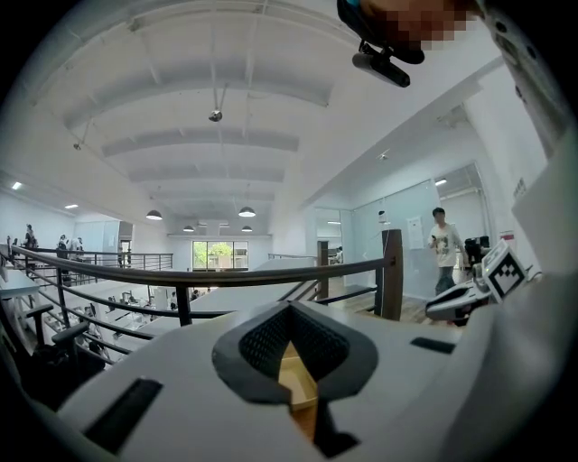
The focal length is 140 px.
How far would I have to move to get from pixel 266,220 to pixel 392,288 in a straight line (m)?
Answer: 5.93 m
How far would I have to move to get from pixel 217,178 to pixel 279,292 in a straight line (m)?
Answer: 4.36 m
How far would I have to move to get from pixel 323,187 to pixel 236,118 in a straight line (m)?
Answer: 2.55 m
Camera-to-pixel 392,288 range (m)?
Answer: 1.13 m
